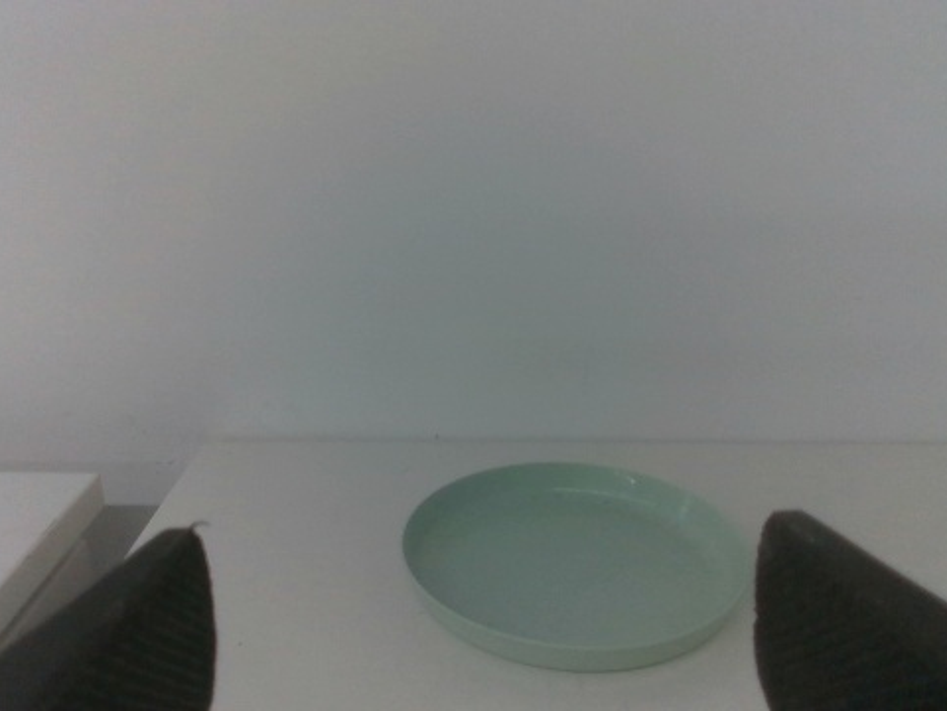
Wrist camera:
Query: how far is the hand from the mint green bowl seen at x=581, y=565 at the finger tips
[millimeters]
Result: 395 millimeters
